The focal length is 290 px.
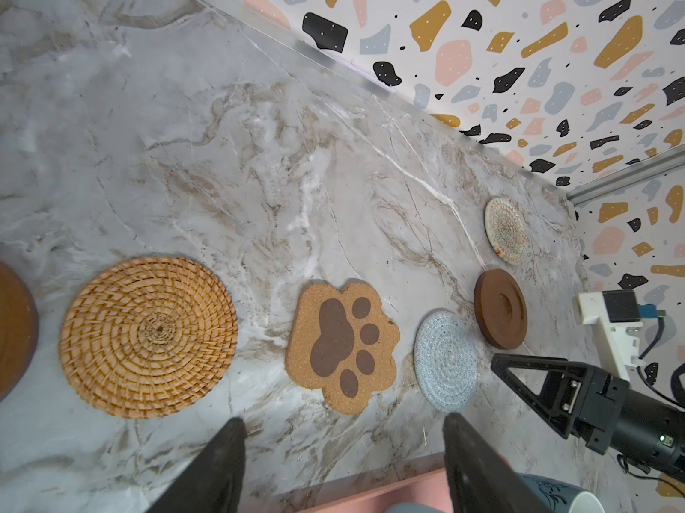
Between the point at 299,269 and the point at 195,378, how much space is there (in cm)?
12.0

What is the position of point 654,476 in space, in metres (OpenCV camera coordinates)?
(0.576, 0.379, 0.512)

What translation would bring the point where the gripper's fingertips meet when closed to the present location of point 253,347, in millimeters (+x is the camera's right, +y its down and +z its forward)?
(-74, 17, 148)

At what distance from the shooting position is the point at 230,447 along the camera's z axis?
0.258ft

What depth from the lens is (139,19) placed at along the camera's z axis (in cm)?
26.2

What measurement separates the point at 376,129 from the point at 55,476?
0.410 metres

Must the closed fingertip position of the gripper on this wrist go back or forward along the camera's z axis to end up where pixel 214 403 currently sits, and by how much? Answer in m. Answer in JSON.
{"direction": "forward", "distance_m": 0.125}

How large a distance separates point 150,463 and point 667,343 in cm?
81.8

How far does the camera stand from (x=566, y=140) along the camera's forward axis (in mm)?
541

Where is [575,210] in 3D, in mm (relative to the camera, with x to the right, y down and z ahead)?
(561, -101, 699)

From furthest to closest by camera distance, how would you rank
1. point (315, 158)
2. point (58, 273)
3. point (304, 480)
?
point (315, 158) → point (304, 480) → point (58, 273)

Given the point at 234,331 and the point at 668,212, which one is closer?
the point at 234,331

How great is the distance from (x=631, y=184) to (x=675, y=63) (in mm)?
281

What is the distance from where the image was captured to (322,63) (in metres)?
0.375

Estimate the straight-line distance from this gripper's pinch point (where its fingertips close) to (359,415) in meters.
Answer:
0.202

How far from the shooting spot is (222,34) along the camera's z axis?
299 mm

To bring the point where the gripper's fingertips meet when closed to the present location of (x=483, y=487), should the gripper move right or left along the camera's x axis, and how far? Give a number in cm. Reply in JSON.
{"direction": "right", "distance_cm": 3.3}

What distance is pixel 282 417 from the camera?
237mm

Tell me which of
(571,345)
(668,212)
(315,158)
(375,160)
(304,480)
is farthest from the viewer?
(668,212)

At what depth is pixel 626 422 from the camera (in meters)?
0.251

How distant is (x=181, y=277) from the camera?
22.1cm

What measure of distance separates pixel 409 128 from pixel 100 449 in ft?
1.469

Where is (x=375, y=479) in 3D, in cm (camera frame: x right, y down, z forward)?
(3.1, 19.8, 26.4)

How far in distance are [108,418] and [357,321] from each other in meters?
0.201

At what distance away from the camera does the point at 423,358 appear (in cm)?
32.4

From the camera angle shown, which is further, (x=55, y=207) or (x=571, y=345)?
(x=571, y=345)

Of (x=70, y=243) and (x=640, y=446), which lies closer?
(x=70, y=243)
